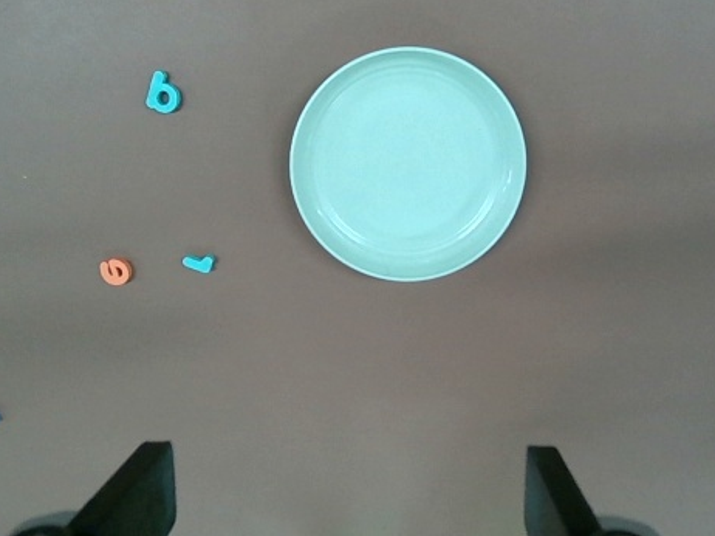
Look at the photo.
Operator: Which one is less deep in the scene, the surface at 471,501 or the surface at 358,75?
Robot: The surface at 358,75
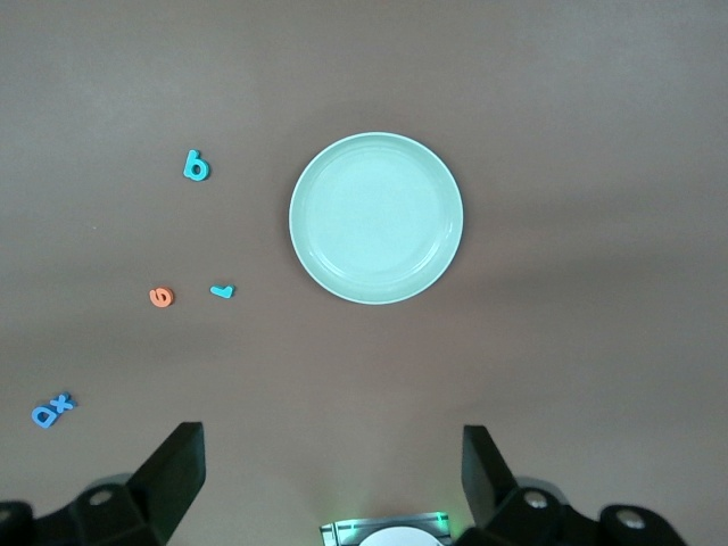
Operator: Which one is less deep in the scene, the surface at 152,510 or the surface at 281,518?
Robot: The surface at 152,510
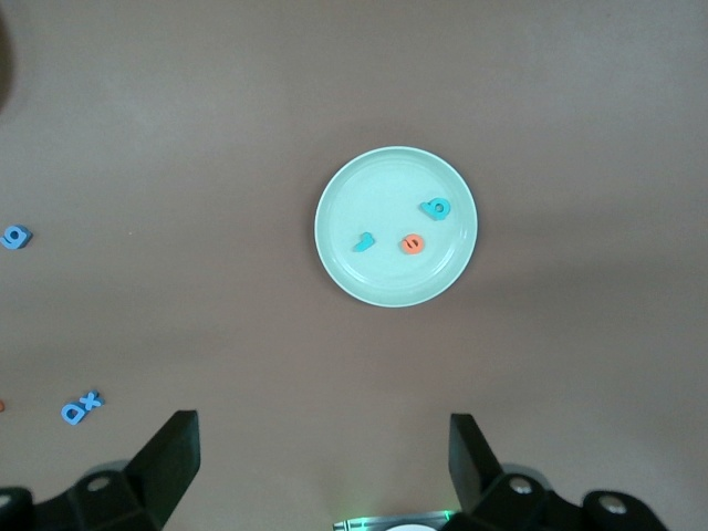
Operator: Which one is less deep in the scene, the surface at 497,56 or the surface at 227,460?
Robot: The surface at 497,56
